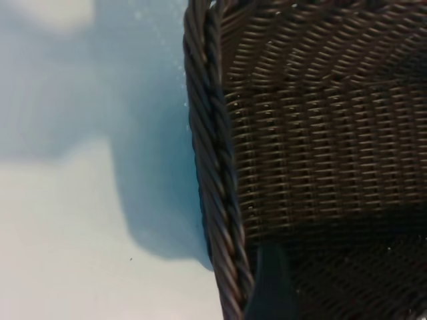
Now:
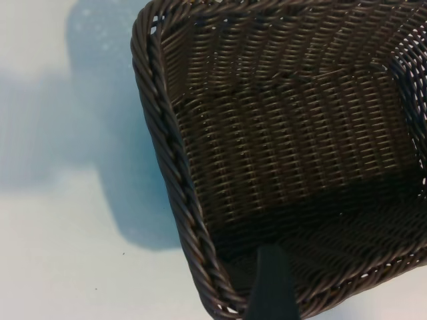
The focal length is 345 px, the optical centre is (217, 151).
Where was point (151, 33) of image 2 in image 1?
[209, 8]
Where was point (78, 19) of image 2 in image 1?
out of view
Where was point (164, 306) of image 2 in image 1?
out of view
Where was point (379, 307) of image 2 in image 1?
out of view
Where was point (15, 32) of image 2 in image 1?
out of view
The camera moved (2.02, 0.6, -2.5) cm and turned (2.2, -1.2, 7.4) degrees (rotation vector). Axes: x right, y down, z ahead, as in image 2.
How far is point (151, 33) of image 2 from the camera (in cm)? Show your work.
Match in image 1: (209, 8)
Lens distortion: small
Without the rotation = (209, 8) rotated by (-2.2, 1.2, -7.4) degrees = (199, 25)
Parallax in x = 199 - 151 = 48 px
Pixels from centre = 199 - 217 = -18 px
Depth = (focal length * move right - pixels from centre * move ahead) / parallax = (345 * 2.02 - (-18) * (-2.5)) / 48 = (696.9 - 45) / 48 = 651.9 / 48 = 13.6 cm
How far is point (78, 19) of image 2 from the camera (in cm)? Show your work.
Match in image 1: out of view, so can't triangulate
Estimated depth ≈ 19.0 cm
